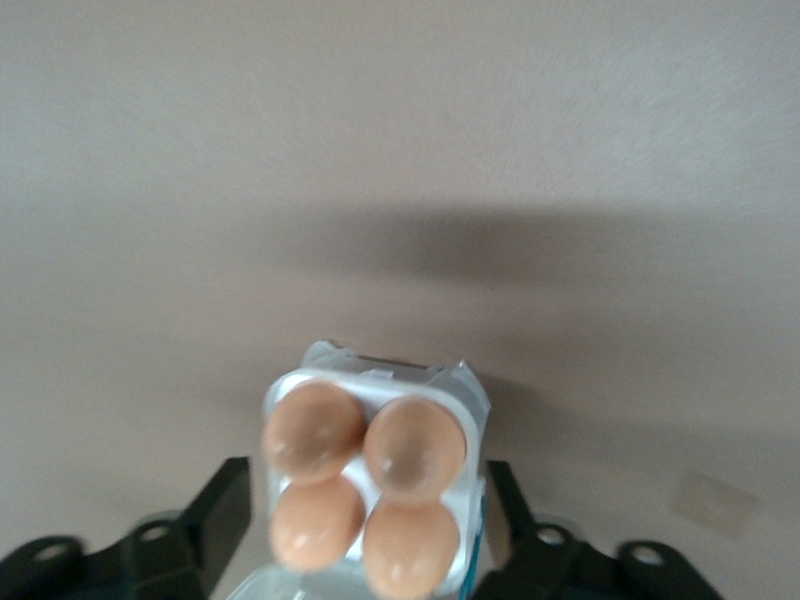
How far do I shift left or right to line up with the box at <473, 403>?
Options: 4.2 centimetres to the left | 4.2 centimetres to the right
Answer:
4.2 centimetres to the right
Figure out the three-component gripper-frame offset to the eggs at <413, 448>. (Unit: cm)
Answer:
1.5 centimetres to the right, 0.2 centimetres up and 1.9 centimetres forward
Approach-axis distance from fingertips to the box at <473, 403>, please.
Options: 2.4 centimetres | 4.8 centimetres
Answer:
4.8 centimetres
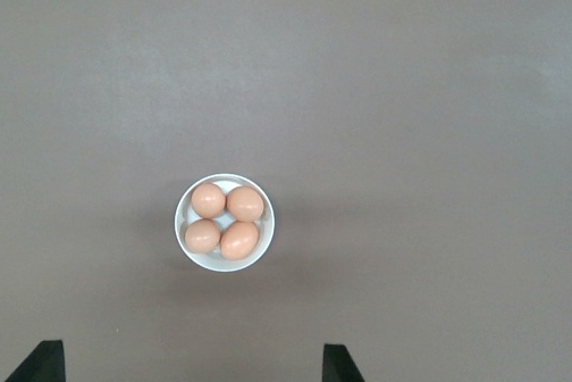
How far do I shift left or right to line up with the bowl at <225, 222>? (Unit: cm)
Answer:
1.3 centimetres to the right
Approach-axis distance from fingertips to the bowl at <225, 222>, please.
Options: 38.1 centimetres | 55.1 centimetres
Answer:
38.1 centimetres
